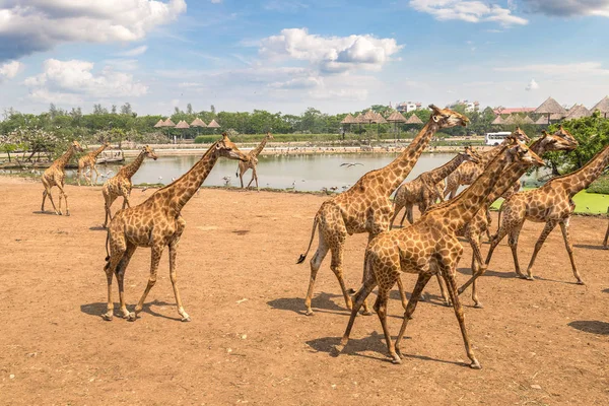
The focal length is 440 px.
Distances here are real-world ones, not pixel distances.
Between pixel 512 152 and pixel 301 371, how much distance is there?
4.31m

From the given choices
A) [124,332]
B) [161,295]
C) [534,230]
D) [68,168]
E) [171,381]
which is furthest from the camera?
[68,168]

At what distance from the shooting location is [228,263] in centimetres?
1157

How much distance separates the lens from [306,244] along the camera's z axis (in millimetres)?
13633

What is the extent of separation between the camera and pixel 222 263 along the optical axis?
38.0ft

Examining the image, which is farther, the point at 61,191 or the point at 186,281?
the point at 61,191

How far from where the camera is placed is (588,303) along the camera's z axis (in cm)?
872

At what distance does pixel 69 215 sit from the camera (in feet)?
58.8

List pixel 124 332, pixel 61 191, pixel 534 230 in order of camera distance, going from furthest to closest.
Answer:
1. pixel 61 191
2. pixel 534 230
3. pixel 124 332

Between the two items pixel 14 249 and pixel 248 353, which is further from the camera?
pixel 14 249

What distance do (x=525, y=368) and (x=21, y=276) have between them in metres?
10.5

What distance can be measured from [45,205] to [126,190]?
7.99 m

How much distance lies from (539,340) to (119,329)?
276 inches

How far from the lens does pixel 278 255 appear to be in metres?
12.4

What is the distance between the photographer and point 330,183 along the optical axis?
33.2 m

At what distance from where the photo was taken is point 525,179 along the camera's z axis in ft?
109

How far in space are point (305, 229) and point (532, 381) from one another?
10.2 metres

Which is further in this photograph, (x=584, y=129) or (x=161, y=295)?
(x=584, y=129)

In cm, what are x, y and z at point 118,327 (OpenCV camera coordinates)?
(-325, 217, 772)

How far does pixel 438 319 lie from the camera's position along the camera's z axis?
314 inches

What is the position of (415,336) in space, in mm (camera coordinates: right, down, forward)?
(1821, 2187, 7262)

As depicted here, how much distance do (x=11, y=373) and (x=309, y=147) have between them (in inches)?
2460

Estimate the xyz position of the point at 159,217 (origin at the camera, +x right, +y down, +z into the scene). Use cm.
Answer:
(-253, 26, 776)
